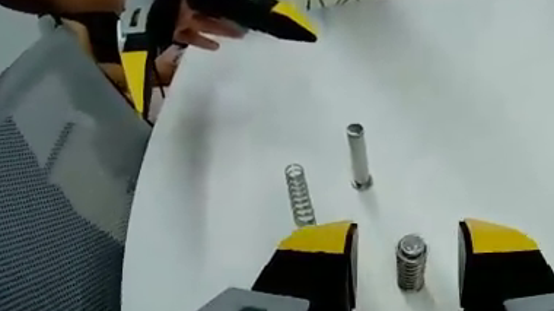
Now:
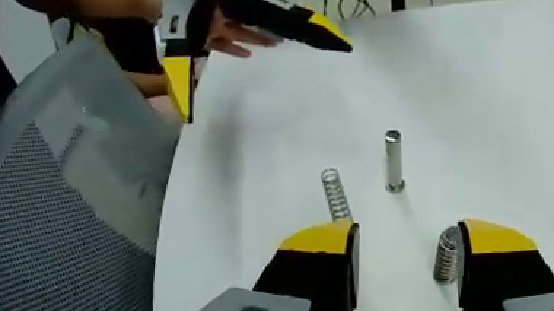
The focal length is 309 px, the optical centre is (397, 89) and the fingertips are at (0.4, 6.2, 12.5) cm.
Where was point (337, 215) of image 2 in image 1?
[298, 213]
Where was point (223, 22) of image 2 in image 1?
[191, 14]
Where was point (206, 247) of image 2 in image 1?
[172, 244]
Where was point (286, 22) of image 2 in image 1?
[250, 12]
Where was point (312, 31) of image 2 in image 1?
[276, 21]
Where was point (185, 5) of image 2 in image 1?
out of view
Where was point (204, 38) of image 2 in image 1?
[172, 31]
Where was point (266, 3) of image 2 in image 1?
out of view
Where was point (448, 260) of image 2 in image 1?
[412, 267]
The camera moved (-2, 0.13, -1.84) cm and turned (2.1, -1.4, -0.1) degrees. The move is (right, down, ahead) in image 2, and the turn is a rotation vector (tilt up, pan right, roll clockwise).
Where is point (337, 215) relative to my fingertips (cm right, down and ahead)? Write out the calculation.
Same point in image 1: (298, 213)
Lens distortion: too large to triangulate
Estimated depth ~ 22.3 cm
Right of the camera ~ -4.7 cm
Down from the camera ~ 9.8 cm
Offset = (right, down, depth) - fingertips = (-4.7, 9.8, 22.3) - (0.4, 6.2, 12.5) = (-5.1, 3.6, 9.8) cm
If I closed now, would that point be between the fingertips? no
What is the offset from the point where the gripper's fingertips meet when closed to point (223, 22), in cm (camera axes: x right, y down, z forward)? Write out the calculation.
Same point in image 1: (191, 14)
Lens distortion: too large to triangulate
Estimated depth ~ 27.0 cm
Right of the camera ~ -17.4 cm
Down from the camera ~ -6.7 cm
Offset = (right, down, depth) - fingertips = (-17.4, -6.7, 27.0) - (0.4, 6.2, 12.5) = (-17.8, -12.9, 14.5) cm
If I closed now, would that point be between the fingertips? no
